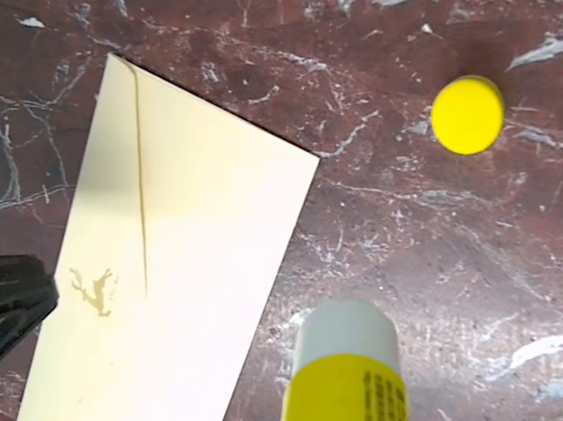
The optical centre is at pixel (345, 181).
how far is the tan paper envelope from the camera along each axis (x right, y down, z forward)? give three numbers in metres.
[-0.069, 0.006, 0.269]
